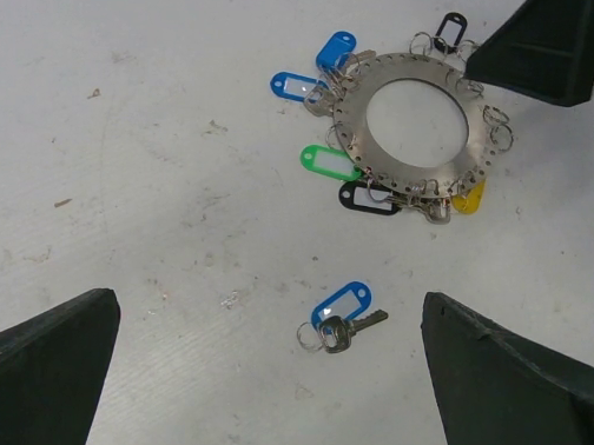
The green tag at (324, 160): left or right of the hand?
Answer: Right
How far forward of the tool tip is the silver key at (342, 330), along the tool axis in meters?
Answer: 0.097 meters
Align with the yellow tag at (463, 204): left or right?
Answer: Right
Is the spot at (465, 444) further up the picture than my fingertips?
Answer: No
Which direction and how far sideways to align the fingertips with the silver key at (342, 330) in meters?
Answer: 0.043 meters to the right
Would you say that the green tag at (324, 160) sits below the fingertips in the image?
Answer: No
